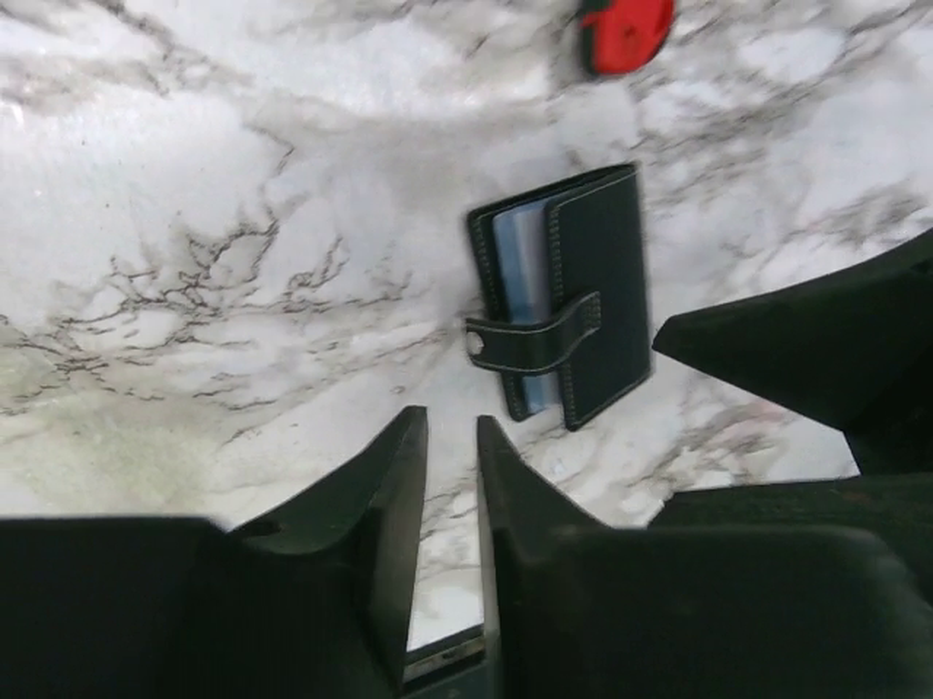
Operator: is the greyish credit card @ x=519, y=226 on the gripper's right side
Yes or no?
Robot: yes
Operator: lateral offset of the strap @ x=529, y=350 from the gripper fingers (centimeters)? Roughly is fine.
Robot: right by 3 cm
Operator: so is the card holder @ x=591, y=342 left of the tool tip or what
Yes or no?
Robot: no
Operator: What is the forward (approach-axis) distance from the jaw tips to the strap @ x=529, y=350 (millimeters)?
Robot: 60 mm
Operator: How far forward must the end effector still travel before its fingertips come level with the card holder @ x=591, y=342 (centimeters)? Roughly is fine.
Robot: 8 cm
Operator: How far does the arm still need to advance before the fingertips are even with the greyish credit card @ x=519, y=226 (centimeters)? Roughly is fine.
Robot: 10 cm
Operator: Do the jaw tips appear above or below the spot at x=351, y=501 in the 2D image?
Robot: above
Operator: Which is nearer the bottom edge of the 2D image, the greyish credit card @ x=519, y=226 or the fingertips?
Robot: the fingertips
